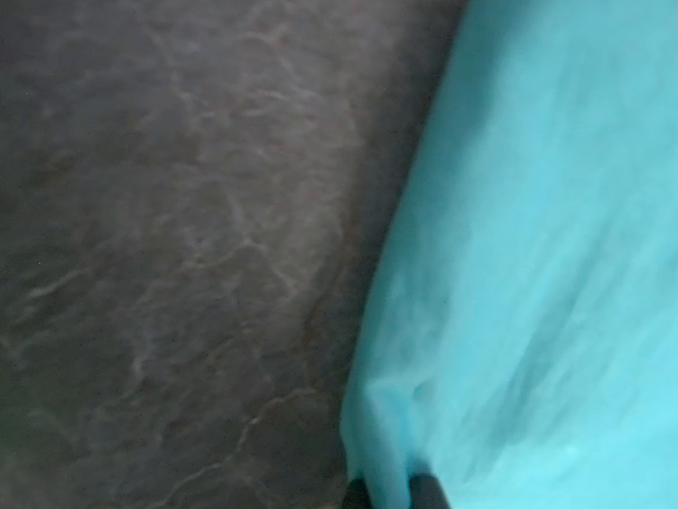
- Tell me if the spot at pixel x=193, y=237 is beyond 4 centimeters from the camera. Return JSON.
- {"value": true}
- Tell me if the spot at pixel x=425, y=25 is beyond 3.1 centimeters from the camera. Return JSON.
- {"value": true}
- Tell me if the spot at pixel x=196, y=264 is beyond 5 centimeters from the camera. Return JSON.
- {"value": true}
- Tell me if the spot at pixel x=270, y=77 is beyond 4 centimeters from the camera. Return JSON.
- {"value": true}
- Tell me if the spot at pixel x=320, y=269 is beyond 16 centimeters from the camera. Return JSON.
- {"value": false}
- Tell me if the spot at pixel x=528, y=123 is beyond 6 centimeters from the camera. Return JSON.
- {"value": true}
